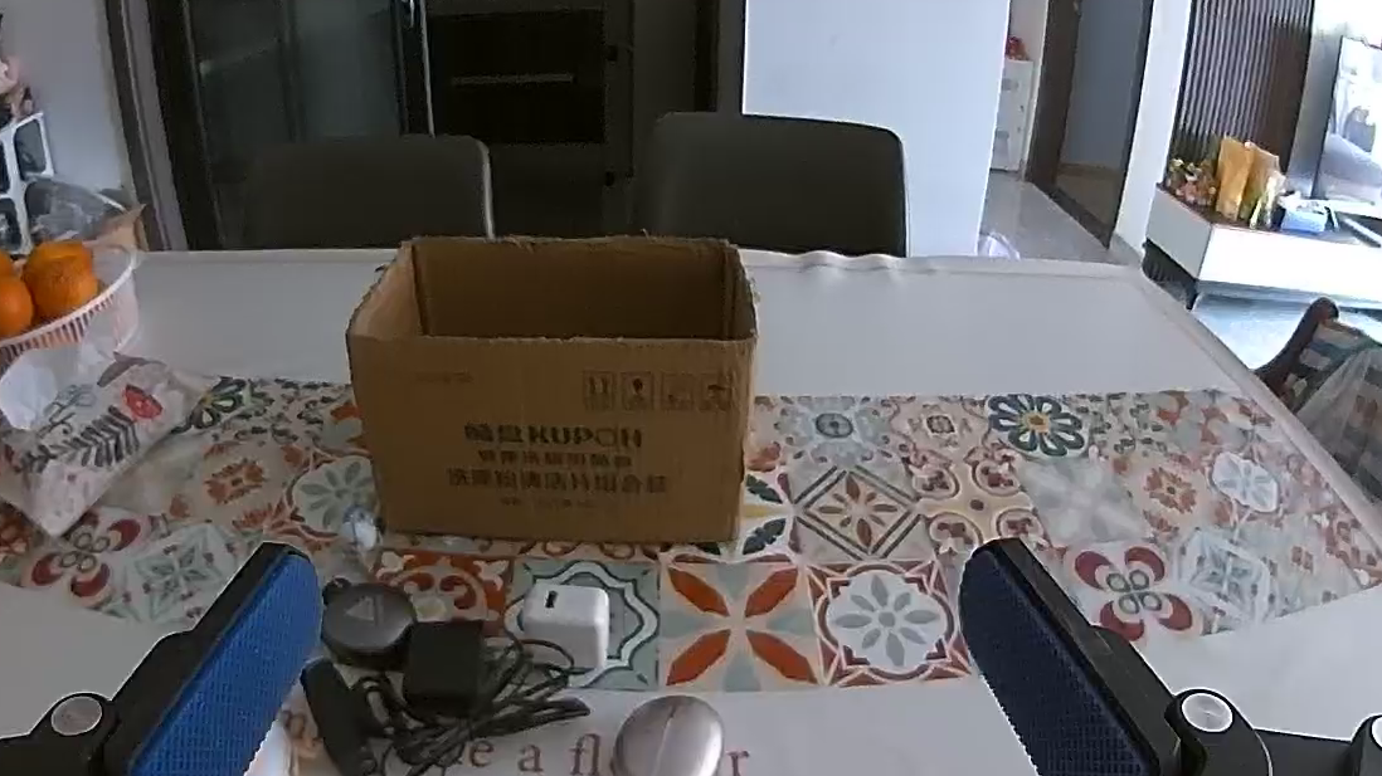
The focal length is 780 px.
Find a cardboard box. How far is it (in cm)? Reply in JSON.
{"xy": [531, 388], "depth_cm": 42.5}
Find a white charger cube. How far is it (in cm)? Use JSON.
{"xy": [565, 614], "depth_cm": 38.3}
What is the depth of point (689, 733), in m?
0.334
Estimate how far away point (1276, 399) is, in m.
0.594
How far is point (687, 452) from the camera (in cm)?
44.2
